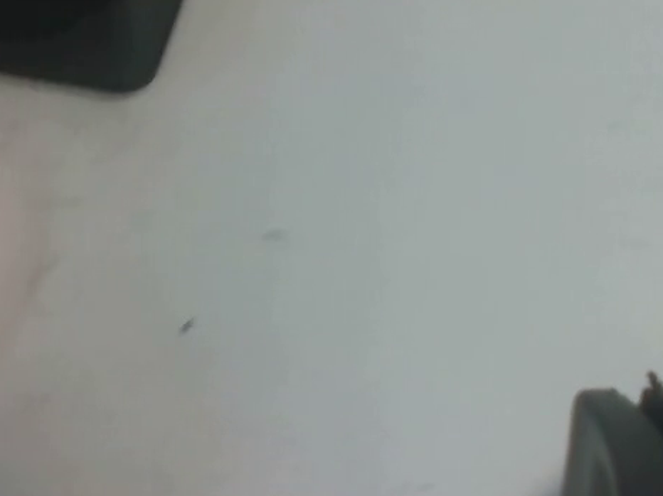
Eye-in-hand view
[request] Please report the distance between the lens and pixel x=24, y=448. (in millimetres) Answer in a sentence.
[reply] As far as I can tell, pixel x=24, y=448 is 288 mm from the camera.
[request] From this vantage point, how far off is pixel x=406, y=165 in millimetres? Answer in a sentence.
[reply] From where the picture was taken, pixel x=406, y=165 is about 360 mm away.
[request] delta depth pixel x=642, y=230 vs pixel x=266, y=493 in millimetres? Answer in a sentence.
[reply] The depth of pixel x=642, y=230 exceeds that of pixel x=266, y=493 by 64 mm.
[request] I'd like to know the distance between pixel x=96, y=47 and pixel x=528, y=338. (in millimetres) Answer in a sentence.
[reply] The distance from pixel x=96, y=47 to pixel x=528, y=338 is 202 mm.
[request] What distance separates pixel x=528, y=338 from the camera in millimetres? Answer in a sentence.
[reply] Pixel x=528, y=338 lies at roughly 319 mm from the camera.
